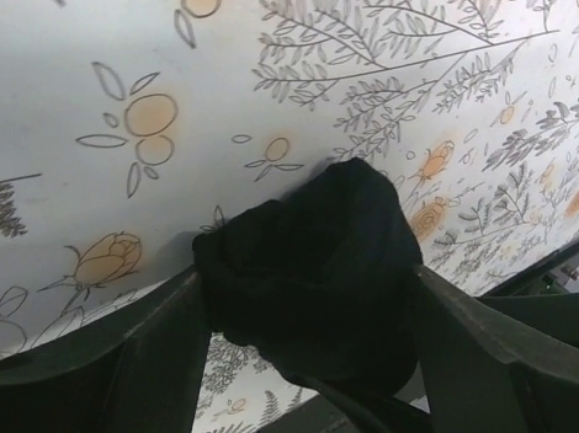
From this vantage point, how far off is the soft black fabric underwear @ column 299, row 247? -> 14.3 cm
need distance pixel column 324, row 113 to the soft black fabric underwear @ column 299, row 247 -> 4.3 cm
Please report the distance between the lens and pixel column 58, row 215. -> 11.9 cm
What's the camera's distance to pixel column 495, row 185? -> 26.0 cm
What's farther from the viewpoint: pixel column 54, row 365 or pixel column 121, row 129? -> pixel column 121, row 129
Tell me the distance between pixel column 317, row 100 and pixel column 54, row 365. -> 10.2 cm
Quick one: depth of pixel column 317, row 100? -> 14.6 cm
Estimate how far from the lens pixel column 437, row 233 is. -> 25.2 cm
